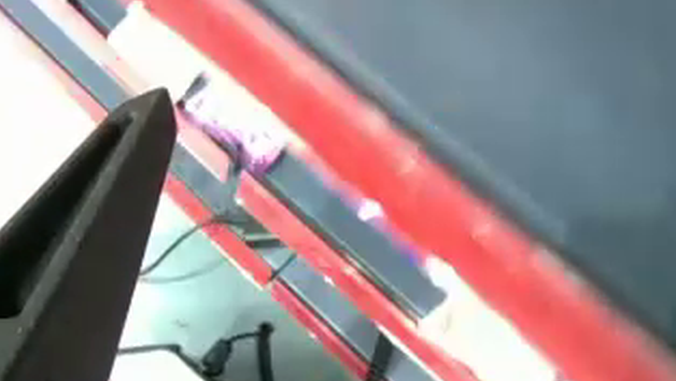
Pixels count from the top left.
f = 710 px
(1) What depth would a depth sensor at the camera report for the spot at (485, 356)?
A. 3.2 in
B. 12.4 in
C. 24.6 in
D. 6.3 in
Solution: C
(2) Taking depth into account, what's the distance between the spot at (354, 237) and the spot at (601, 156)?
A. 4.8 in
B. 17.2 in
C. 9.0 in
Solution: B
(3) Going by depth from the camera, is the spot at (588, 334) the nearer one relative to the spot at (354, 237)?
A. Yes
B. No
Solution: A
